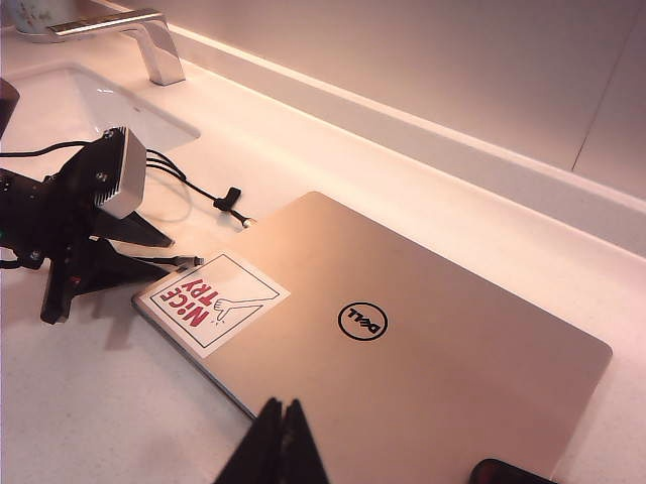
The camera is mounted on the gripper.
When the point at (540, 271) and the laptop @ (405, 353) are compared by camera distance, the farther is the point at (540, 271).
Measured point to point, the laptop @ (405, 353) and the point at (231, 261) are 0.18 meters apart.
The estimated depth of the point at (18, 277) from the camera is 0.42 meters.
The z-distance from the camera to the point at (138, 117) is 0.69 meters.
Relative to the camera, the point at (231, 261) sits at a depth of 0.42 meters.
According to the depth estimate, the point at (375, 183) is 0.56 meters from the camera.
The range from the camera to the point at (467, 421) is 0.31 meters.
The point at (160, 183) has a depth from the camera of 0.55 meters.
